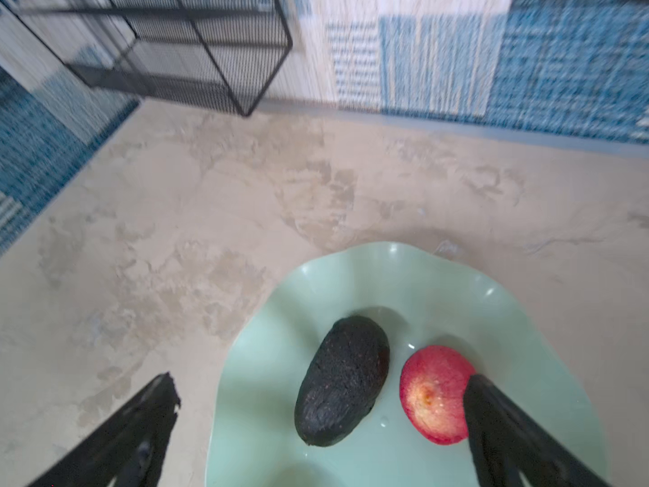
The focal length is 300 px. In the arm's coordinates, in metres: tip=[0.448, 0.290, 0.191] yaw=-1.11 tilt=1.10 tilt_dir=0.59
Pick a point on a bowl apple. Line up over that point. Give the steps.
Bowl apple: pixel (436, 392)
Where the gripper would land: (372, 429)
Offset right in the image ≈ 0.047 m
Offset up in the image ≈ 0.017 m
Image right, in the arm's axes = (cos(yaw), sin(yaw)) = (cos(-1.11), sin(-1.11)) = (0.445, -0.896)
Image up, in the arm's axes = (-sin(yaw), cos(yaw)) = (0.896, 0.445)
Move = offset right * image right + offset up * image up = 0.047 * (0.445, -0.896) + 0.017 * (0.896, 0.445) = (0.036, -0.035) m
New position = tip + move = (0.448, 0.290) + (0.036, -0.035) = (0.484, 0.255) m
Length of the move = sqrt(0.036^2 + (-0.035)^2) = 0.050 m
Already lined up (within 0.02 m)? 0.050 >= 0.02, so no
